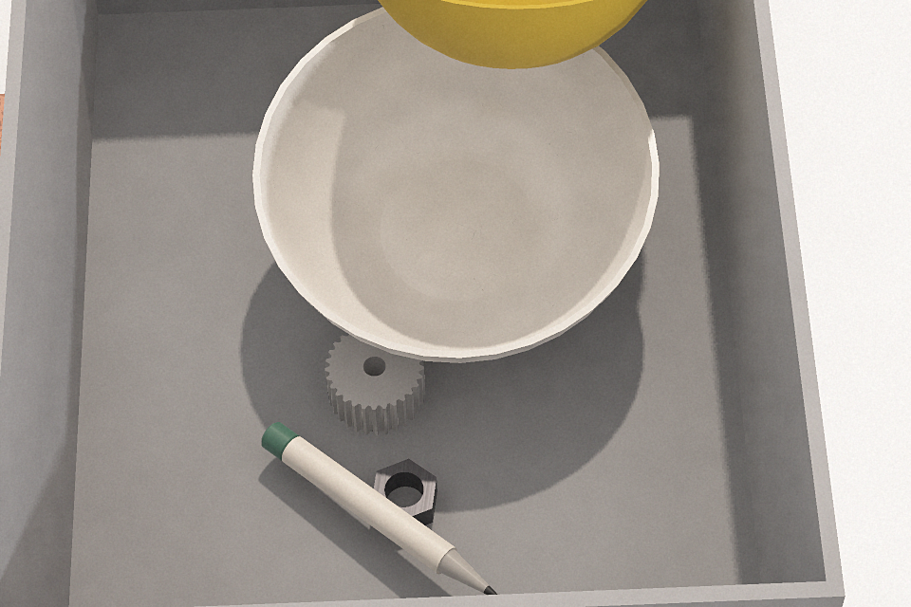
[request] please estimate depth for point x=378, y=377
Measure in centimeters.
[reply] 105 cm
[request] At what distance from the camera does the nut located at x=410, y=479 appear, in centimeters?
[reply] 104 cm
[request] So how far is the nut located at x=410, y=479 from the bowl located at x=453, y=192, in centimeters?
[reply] 14 cm
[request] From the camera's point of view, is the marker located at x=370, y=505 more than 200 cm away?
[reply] No
